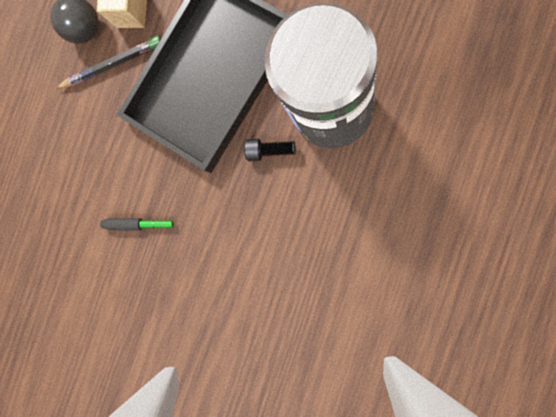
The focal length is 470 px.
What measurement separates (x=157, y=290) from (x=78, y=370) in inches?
4.05

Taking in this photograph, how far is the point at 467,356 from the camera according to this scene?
0.364 meters

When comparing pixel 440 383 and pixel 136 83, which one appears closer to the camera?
pixel 440 383

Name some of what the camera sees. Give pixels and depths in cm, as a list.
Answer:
- pencil [111,62]: 42.4 cm
- plug [133,224]: 40.9 cm
- ball [75,20]: 40.4 cm
- can [324,72]: 27.4 cm
- block [123,12]: 40.1 cm
- bolt [268,148]: 38.8 cm

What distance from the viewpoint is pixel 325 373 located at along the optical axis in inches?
15.06

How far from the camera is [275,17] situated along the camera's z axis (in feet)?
1.304

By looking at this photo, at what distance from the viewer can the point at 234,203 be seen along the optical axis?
1.329ft

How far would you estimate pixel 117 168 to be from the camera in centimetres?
42.7

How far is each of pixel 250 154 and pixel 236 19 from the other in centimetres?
12.3

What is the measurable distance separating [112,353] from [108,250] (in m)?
0.090

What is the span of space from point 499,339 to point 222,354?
219 millimetres

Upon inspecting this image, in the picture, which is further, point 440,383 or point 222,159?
point 222,159

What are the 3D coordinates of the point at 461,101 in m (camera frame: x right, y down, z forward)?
(0.146, -0.085, 0.377)

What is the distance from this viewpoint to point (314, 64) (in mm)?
275

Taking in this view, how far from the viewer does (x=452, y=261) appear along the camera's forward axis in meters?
0.370

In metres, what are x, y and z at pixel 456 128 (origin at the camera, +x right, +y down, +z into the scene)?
(0.141, -0.064, 0.376)

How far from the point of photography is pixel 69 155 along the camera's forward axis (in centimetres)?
43.6
